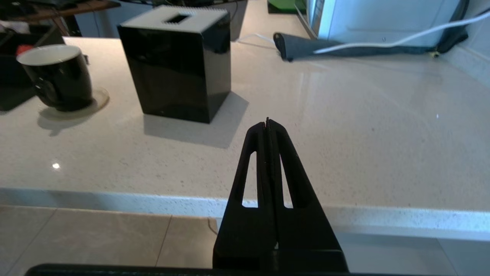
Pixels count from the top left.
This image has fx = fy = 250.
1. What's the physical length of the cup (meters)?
0.126 meters
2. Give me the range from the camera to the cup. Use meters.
0.381 meters
